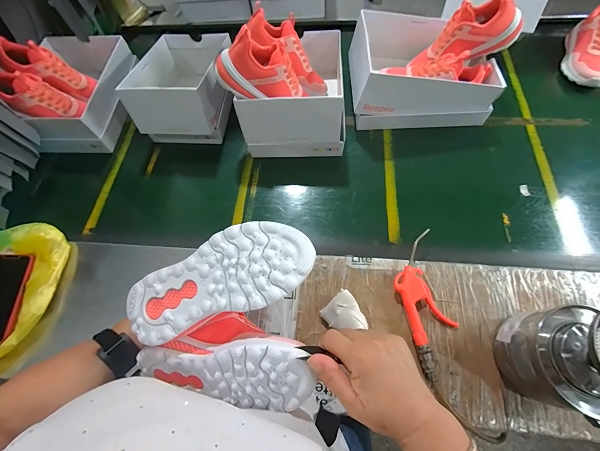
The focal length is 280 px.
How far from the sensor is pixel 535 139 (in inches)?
27.56

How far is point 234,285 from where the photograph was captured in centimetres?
29.0

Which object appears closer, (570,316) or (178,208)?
(570,316)

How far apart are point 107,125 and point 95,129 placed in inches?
1.54

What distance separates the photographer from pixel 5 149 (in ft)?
1.92

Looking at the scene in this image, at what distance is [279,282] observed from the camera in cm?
28.3

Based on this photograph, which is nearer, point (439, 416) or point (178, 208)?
point (439, 416)

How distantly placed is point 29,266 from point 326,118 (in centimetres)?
68.5

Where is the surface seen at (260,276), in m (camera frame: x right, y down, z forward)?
(-0.040, 0.051, 0.286)

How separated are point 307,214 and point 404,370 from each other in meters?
0.42

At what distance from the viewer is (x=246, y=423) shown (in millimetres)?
226

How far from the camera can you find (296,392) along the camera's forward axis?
28.1 cm

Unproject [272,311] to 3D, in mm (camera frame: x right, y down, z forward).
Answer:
(-52, 162, 530)

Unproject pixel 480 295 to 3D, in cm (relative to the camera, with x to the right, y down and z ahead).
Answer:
(33.7, 13.1, 52.6)

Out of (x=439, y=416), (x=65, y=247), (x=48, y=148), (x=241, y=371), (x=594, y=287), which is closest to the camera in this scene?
(x=439, y=416)

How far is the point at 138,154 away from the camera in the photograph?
750 mm

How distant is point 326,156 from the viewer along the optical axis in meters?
0.71

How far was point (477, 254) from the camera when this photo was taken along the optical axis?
58.5cm

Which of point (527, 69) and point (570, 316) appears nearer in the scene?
point (570, 316)

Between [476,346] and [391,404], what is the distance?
34.4 centimetres

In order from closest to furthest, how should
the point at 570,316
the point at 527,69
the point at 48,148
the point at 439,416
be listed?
the point at 439,416
the point at 570,316
the point at 48,148
the point at 527,69

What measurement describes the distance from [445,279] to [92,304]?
0.70 metres

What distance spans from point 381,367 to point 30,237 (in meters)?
0.73
